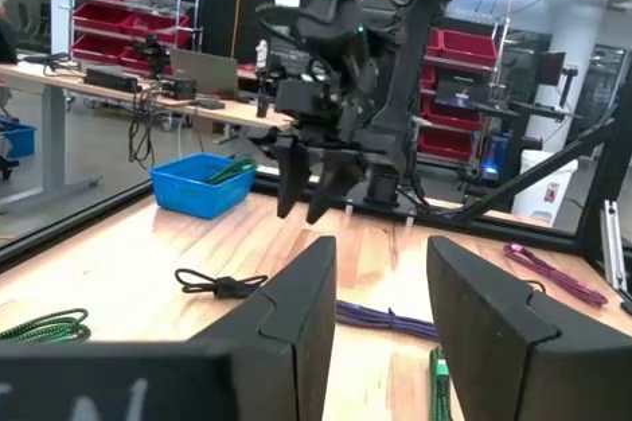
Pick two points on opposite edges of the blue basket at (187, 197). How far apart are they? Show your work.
Real size ≈ 14.8 cm
Edges: (149, 171), (244, 196)
Apparent size = √((244 - 149)² + (196 - 171)²) = 98 px
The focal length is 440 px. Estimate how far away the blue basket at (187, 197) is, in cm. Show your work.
Depth = focal length · real size / apparent size = 440 · 14.8 / 98 = 66.4 cm
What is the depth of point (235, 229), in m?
0.618
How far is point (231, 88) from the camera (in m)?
2.293
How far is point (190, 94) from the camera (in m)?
2.084
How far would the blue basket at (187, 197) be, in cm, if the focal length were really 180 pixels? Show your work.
Depth = focal length · real size / apparent size = 180 · 14.8 / 98 = 27.2 cm
